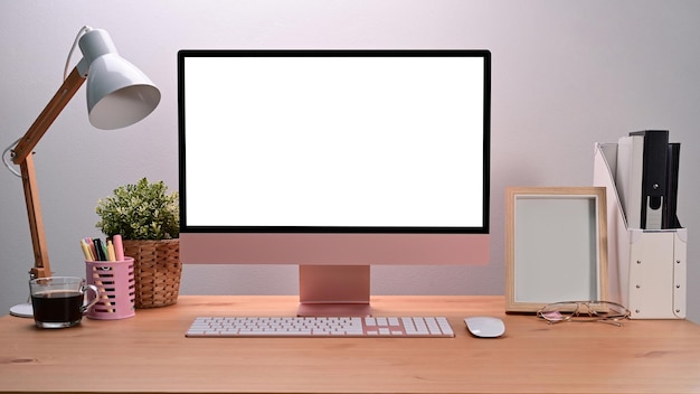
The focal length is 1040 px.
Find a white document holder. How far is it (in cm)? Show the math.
Position in the image: (640, 255)
Edges: (595, 146), (667, 318)
Span in pixels = sqrt((667 - 595)^2 + (318 - 146)^2) = 186 px
Actual span: about 31.1 cm
Depth = focal length * actual span / span in pixels = 1040 * 31.1 / 186 = 173.9 cm
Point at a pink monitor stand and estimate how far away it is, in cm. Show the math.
Position in the image: (333, 290)
Edges: (299, 290), (368, 290)
Span in pixels = 368 - 299 = 69 px
Actual span: about 12.1 cm
Depth = focal length * actual span / span in pixels = 1040 * 12.1 / 69 = 182.4 cm
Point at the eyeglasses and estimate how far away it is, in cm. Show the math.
Position in the image: (584, 312)
Edges: (537, 311), (628, 312)
Span in pixels = sqrt((628 - 537)^2 + (312 - 311)^2) = 91 px
Actual span: about 15.5 cm
Depth = focal length * actual span / span in pixels = 1040 * 15.5 / 91 = 177.1 cm
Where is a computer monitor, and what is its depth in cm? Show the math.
Position in the image: (334, 162)
Edges: (180, 162), (489, 165)
Span in pixels = sqrt((489 - 180)^2 + (165 - 162)^2) = 309 px
Actual span: about 51.6 cm
Depth = focal length * actual span / span in pixels = 1040 * 51.6 / 309 = 173.7 cm
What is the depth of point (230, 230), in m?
1.734
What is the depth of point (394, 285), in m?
2.041
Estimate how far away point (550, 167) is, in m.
2.014
